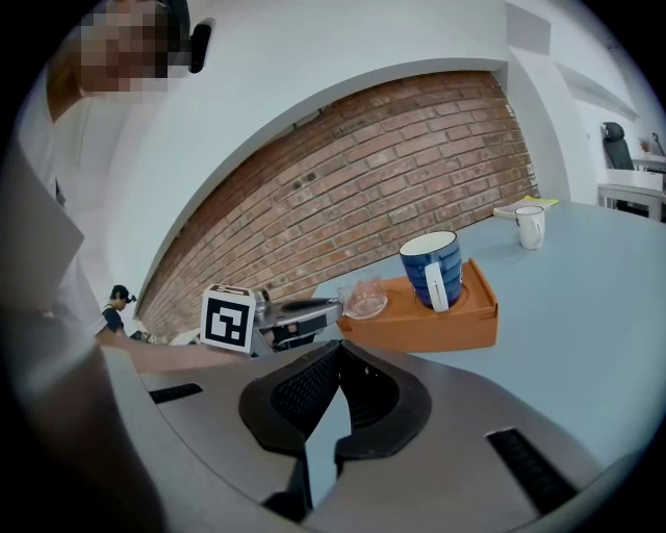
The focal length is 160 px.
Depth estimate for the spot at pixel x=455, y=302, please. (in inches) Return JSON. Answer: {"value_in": 7.1}
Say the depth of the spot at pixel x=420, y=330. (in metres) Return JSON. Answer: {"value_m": 0.200}
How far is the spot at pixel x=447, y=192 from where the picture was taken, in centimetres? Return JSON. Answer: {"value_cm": 52.2}
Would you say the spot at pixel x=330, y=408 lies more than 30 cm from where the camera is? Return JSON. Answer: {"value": false}
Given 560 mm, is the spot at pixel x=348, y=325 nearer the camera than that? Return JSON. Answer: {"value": true}
